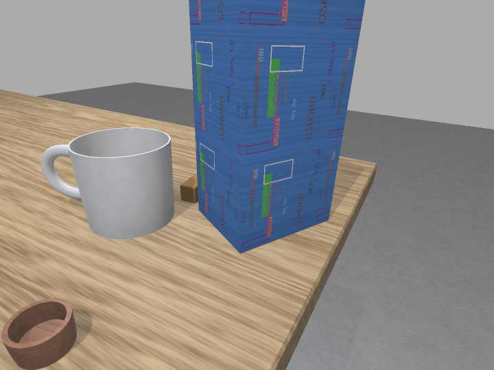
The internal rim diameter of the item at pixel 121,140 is 7.7 cm.
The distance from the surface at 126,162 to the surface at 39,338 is 11.9 cm.
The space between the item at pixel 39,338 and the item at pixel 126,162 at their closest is 8.0 cm.
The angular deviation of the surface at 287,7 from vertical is 0°.
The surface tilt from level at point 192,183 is 2°.
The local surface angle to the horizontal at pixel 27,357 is 88°.
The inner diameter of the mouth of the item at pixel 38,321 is 2.6 cm.
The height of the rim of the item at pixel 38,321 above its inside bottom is 1.3 cm.
